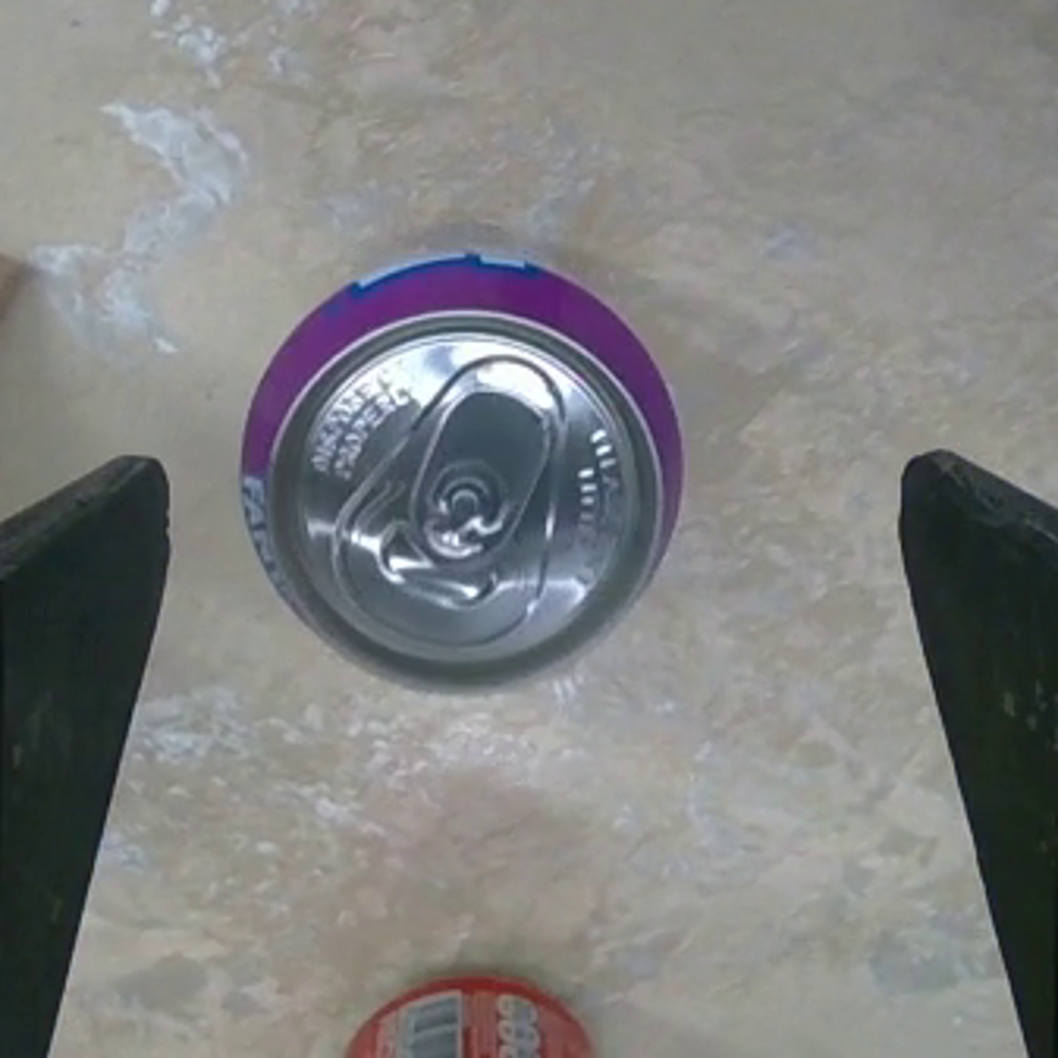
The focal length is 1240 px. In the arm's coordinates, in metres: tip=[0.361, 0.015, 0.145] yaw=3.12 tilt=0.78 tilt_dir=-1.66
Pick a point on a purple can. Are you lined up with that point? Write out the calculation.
Purple can: at (463, 437)
Going straight down, the gripper lands at: (523, 446)
Offset right in the picture ≈ -0.008 m
Offset up in the picture ≈ 0.001 m
Picture right, in the arm's axes = (cos(yaw), sin(yaw)) = (cos(3.12), sin(3.12)) = (-1.000, 0.022)
Picture up, in the arm's axes = (-sin(yaw), cos(yaw)) = (-0.022, -1.000)
Move = offset right × picture right + offset up × picture up = -0.008 × (-1.000, 0.022) + 0.001 × (-0.022, -1.000) = (0.008, -0.001) m
New position = tip + move = (0.361, 0.015) + (0.008, -0.001) = (0.369, 0.014) m
Length of the move = √(0.008² + (-0.001)²) = 0.008 m
Lined up (within 0.02 m)? 0.008 < 0.02, so yes
